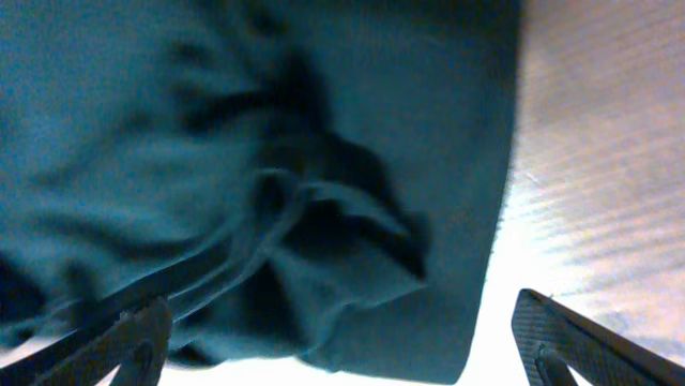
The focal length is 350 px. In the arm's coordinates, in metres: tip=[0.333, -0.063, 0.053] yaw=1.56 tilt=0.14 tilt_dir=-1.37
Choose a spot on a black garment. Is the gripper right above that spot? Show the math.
Black garment: at (255, 150)
Where the gripper would land: (358, 209)
Offset right in the image ≈ -0.043 m
Offset up in the image ≈ 0.025 m
Image right, in the arm's axes = (cos(yaw), sin(yaw)) = (cos(1.56), sin(1.56)) = (0.011, 1.000)
Image up, in the arm's axes = (-sin(yaw), cos(yaw)) = (-1.000, 0.011)
Move = offset right × image right + offset up × image up = -0.043 × (0.011, 1.000) + 0.025 × (-1.000, 0.011) = (-0.025, -0.043) m
Target = tip + move = (0.333, -0.063) + (-0.025, -0.043) = (0.308, -0.106) m
Length of the move = √((-0.025)² + (-0.043)²) = 0.050 m
Lined up (within 0.02 m)? 0.050 ≥ 0.02, so no
